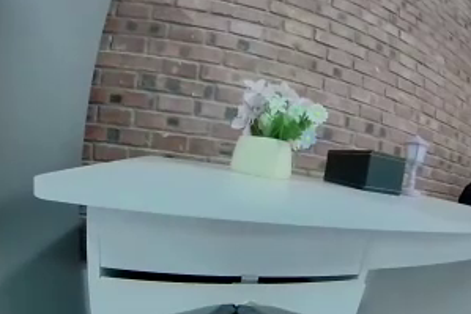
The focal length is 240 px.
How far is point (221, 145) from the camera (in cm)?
76.3
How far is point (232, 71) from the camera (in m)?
0.731
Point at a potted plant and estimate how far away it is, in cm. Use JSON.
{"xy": [278, 122], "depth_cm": 43.5}
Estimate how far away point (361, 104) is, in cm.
85.7
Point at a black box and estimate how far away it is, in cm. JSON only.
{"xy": [375, 172], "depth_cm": 53.2}
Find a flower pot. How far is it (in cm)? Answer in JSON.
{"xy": [267, 158], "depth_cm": 45.9}
